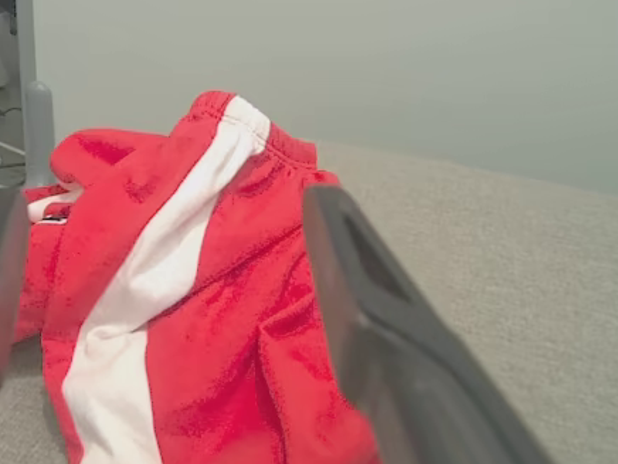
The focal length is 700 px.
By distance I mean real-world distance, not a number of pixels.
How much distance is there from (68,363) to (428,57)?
0.617m

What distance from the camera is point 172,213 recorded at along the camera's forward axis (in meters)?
0.284

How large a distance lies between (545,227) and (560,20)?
0.376 m

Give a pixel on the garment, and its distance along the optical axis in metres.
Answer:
[193, 355], 0.272 metres

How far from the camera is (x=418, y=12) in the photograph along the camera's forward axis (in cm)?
76.6

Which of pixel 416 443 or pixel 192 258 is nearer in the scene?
pixel 416 443

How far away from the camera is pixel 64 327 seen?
277mm

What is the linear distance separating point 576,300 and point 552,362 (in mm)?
57

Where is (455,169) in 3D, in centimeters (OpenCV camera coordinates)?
(10.3, -4.6, 52.6)

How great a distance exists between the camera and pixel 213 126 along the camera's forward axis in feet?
1.034

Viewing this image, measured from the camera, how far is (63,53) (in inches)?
34.99

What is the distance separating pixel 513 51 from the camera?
2.521ft

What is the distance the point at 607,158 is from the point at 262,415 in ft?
2.148

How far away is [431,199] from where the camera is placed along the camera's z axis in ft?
1.555

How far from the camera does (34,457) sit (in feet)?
0.869

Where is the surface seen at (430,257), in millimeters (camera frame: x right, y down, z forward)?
(65, 13, 403)
